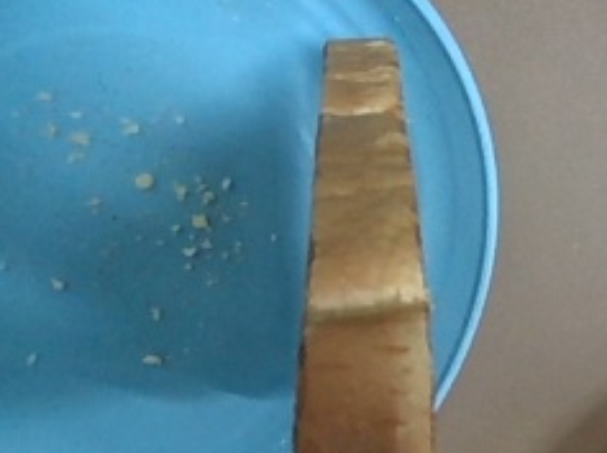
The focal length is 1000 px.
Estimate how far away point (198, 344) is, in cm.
26.5
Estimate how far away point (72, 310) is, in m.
0.24
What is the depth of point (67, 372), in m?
0.25
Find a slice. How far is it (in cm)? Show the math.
Pixel: (370, 336)
Edge pixels: (300, 359), (431, 359)
Apparent span = 431 - 300 = 131 px
Real span ≈ 1.8 cm
Depth = focal length × real span / apparent span = 1000 × 1.8 / 131 = 13.7 cm
